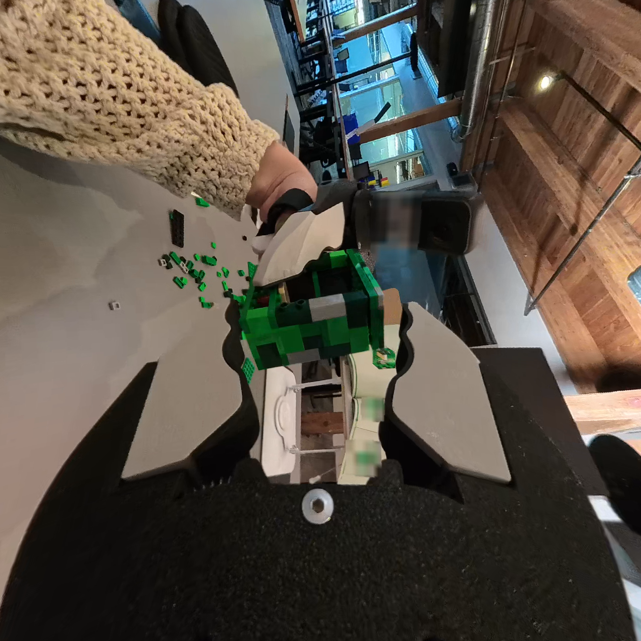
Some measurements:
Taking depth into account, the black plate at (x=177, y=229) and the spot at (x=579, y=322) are 4.76 metres apart.
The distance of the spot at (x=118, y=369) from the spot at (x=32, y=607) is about 0.27 metres.
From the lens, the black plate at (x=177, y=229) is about 0.37 metres away.
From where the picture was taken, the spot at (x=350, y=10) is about 4.85 metres away.
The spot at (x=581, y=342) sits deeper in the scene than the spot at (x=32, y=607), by 3.36 metres.
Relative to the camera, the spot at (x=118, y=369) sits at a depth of 0.27 metres.
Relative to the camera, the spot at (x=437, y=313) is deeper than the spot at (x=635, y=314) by 2.01 metres.
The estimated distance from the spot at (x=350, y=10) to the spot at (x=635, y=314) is 6.47 metres.
